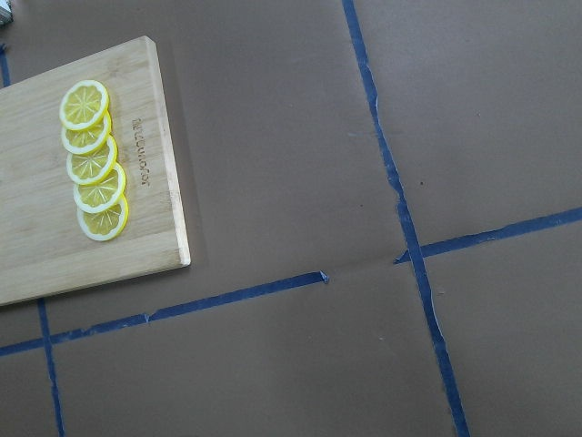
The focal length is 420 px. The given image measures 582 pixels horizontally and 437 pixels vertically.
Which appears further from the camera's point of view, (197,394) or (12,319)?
(12,319)

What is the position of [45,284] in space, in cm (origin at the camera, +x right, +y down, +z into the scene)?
(-25.9, 7.1, 44.1)

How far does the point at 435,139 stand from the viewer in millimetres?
367

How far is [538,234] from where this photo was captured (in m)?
0.341

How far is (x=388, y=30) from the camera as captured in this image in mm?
384

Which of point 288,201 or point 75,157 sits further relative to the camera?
point 75,157

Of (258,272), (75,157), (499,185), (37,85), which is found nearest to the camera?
(499,185)

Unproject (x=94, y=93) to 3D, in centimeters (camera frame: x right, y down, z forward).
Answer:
(-20.6, -12.9, 43.7)

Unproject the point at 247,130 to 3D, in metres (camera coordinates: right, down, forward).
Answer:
(-0.044, -0.085, 0.413)

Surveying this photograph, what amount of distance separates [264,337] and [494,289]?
0.673 ft

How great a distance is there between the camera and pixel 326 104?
394 mm

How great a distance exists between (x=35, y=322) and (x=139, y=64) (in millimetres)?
301

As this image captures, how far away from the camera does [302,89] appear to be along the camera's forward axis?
40.2cm

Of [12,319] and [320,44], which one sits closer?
[320,44]

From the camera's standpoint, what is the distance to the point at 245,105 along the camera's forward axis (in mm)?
416

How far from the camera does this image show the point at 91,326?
0.442 meters

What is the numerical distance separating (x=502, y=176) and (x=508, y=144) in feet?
0.090

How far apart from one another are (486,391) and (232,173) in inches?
11.57

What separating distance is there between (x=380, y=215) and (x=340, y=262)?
0.056 metres

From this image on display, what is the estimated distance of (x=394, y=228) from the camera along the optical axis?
1.215 ft

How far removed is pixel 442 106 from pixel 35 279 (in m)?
0.441

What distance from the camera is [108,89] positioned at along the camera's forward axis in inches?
17.29

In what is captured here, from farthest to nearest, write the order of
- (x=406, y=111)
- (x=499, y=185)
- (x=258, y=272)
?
(x=258, y=272) > (x=406, y=111) > (x=499, y=185)
